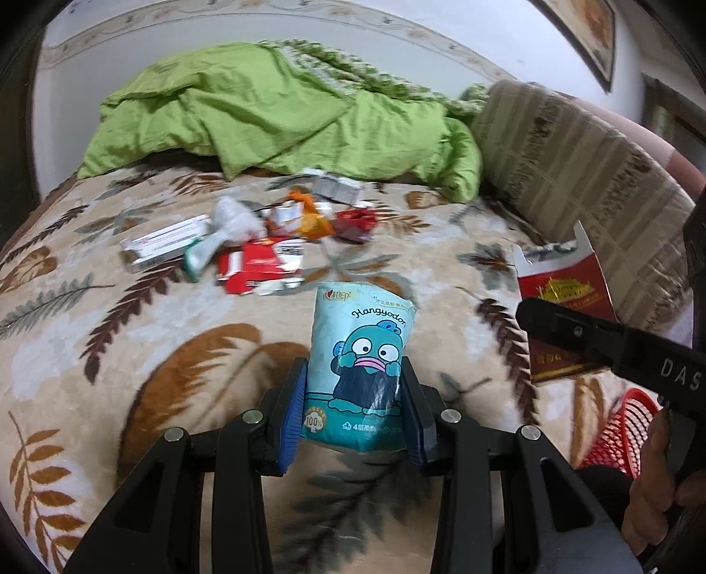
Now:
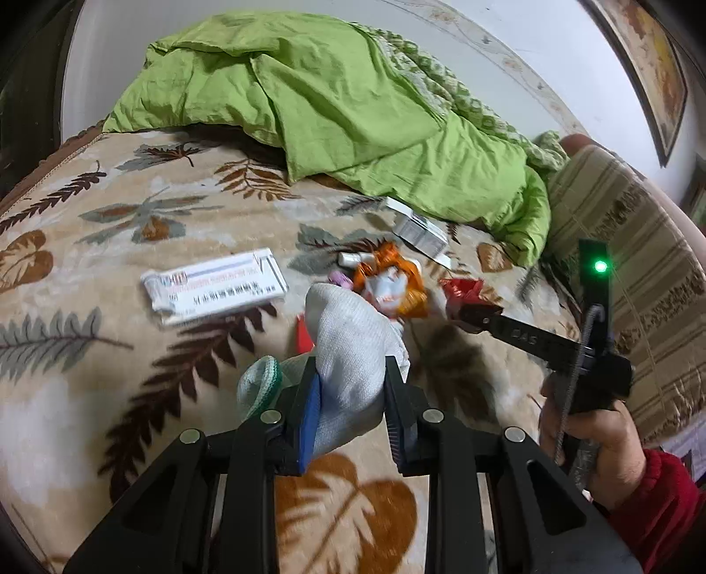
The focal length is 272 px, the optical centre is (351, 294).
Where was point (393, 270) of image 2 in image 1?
[290, 202]
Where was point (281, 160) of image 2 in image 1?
[218, 164]
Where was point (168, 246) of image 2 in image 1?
[137, 228]
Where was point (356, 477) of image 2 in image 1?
[260, 340]
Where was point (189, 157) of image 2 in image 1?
[149, 179]
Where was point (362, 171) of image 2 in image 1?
[287, 157]
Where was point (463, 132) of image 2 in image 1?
[374, 103]
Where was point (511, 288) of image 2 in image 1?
[441, 217]
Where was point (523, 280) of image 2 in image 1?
[460, 211]
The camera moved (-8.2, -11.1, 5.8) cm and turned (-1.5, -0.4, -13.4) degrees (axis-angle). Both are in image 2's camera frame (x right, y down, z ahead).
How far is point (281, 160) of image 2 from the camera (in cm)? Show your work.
In image 1: (218, 164)
Lens distortion: too large to triangulate
Depth ≈ 41.9 cm
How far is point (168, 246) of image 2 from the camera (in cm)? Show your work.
In image 1: (137, 228)
Lens distortion: too large to triangulate
Depth ≈ 21.6 cm
